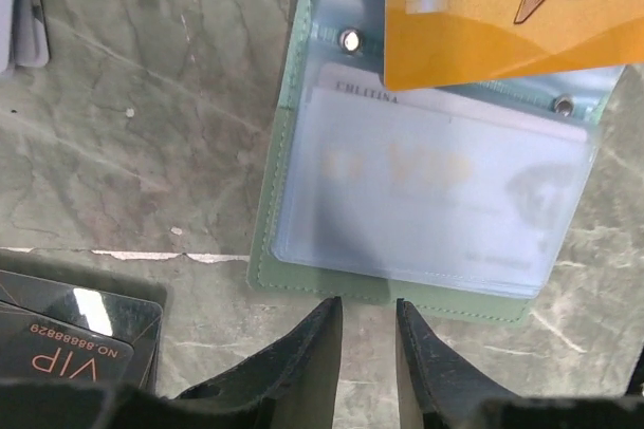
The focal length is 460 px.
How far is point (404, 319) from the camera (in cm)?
12.3
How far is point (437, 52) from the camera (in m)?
0.119
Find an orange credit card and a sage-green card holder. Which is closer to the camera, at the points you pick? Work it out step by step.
Orange credit card: pixel (458, 41), depth ≈ 11.8 cm
Sage-green card holder: pixel (299, 264), depth ≈ 15.3 cm
Comparison: 11.8 < 15.3
Closer to the camera: orange credit card
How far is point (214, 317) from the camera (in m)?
0.156
